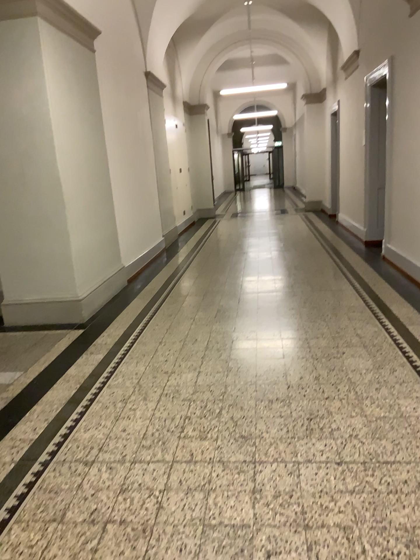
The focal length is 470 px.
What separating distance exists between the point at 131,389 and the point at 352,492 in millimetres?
1571

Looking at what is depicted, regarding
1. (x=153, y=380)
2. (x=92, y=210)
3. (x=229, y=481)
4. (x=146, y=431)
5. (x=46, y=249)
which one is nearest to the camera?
(x=229, y=481)

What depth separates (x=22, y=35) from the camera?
160 inches

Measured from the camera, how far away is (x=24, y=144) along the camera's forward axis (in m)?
4.26

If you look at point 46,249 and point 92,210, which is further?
point 92,210

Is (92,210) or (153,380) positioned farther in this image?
(92,210)

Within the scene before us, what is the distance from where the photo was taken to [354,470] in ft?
6.93

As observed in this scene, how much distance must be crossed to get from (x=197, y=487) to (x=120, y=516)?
35cm

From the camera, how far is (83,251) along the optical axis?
4.76 metres

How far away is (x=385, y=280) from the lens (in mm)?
4922

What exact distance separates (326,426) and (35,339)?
2.84 meters

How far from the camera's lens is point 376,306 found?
4.28m

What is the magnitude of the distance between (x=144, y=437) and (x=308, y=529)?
101 centimetres

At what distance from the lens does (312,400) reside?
278 cm

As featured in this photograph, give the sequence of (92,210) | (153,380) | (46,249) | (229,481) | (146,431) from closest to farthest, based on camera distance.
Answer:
(229,481)
(146,431)
(153,380)
(46,249)
(92,210)

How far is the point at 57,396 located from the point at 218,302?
2.18 meters

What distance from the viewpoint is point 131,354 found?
3662 millimetres

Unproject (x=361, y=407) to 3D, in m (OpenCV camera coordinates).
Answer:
(0.87, 0.76, 2.65)

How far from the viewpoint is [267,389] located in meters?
2.95

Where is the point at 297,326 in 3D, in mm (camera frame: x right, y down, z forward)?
(772, 455, 4059)

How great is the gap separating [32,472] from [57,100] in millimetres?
3427

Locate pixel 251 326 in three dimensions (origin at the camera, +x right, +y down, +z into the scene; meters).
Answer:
(0.38, 0.46, 4.12)
